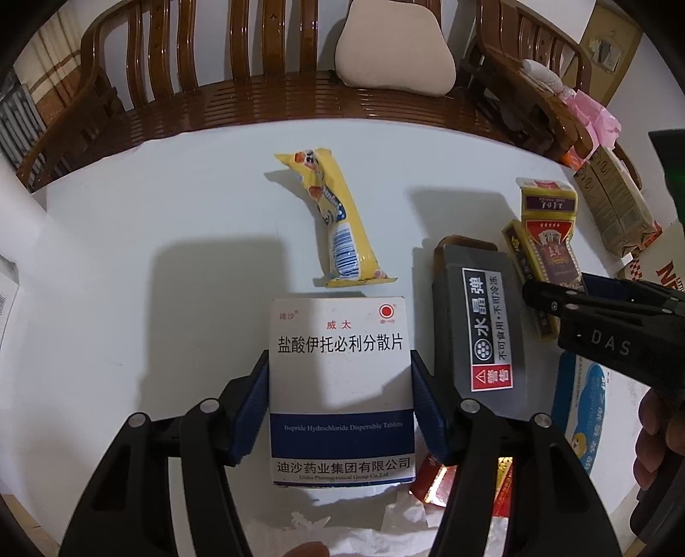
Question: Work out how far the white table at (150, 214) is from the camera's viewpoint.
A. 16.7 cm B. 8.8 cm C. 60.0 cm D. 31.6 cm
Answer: A.

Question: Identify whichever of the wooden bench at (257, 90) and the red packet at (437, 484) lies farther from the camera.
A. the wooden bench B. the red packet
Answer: A.

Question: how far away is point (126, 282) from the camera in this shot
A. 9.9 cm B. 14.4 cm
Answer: B.

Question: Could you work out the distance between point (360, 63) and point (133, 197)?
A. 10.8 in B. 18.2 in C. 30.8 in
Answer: C.

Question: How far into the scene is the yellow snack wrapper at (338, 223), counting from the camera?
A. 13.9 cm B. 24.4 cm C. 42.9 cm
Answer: A.

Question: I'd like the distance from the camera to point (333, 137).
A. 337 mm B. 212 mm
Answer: B.

